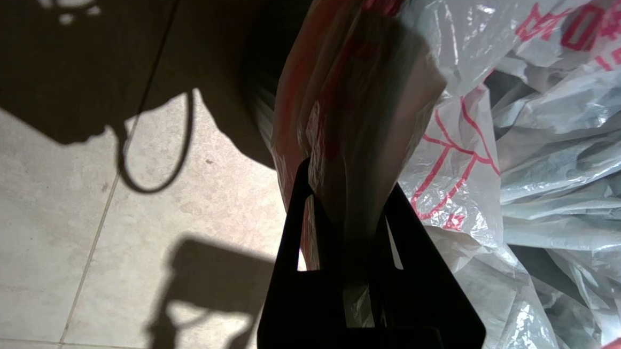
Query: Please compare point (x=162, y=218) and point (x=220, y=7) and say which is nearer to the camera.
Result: point (x=220, y=7)
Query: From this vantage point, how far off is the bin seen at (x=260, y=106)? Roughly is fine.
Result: 354 mm
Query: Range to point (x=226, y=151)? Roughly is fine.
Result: 376 mm
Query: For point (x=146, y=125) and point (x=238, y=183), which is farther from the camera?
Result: point (x=238, y=183)
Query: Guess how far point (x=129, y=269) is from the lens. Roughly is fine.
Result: 384 mm
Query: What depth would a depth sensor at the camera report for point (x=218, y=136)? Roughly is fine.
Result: 367 mm
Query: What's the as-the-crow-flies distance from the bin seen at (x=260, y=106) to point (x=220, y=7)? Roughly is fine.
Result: 97 mm
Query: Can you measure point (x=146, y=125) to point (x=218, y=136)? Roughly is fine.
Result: 68 mm
